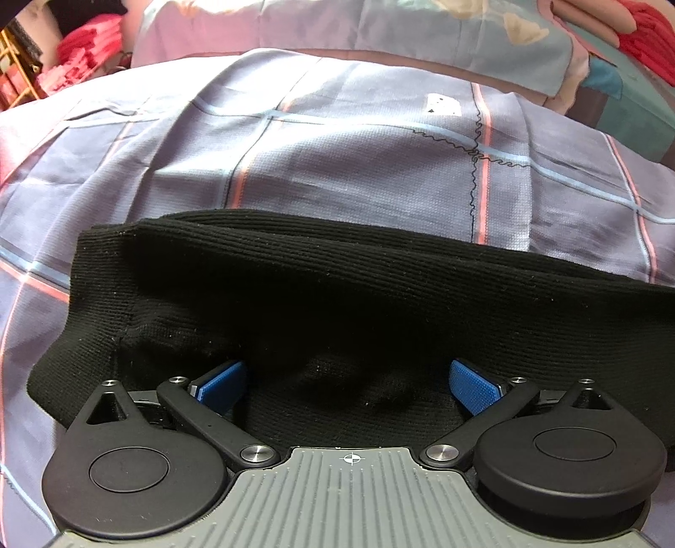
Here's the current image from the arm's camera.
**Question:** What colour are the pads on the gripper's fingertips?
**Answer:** Blue

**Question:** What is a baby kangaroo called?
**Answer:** A joey

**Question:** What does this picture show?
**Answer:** A folded black ribbed garment lies on a plaid sheet in front of a gripper, with more fabric in the background.

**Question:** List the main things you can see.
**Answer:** Black folded garment, plaid sheet, other fabrics, gripper

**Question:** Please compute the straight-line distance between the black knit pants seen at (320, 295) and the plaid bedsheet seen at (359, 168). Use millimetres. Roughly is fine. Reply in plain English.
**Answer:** Close to 93 mm.

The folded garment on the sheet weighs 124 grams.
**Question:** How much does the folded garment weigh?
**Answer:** 124 grams

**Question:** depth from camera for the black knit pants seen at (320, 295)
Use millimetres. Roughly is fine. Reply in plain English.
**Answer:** Roughly 134 mm from the viewpoint.

